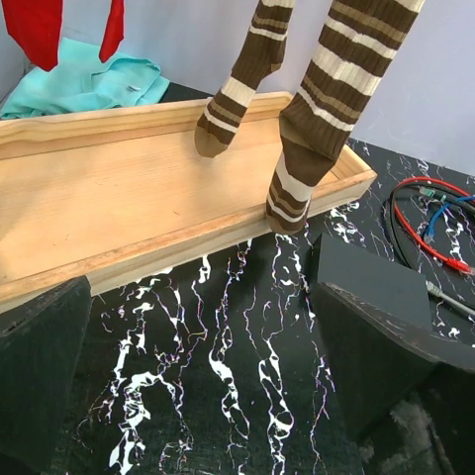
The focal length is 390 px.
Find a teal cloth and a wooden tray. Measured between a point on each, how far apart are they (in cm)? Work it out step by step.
Teal cloth: pixel (81, 84), depth: about 57.0 cm
Wooden tray: pixel (105, 195), depth: about 48.8 cm
Difference across the image: about 18.4 cm
Depth difference = 57.0 - 48.8 = 8.2 cm
Distance = sqrt(difference across the image^2 + depth difference^2) = sqrt(18.4^2 + 8.2^2) = 20.1 cm
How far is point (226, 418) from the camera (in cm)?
36.4
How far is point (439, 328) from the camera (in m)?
0.513
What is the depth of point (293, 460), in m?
0.357
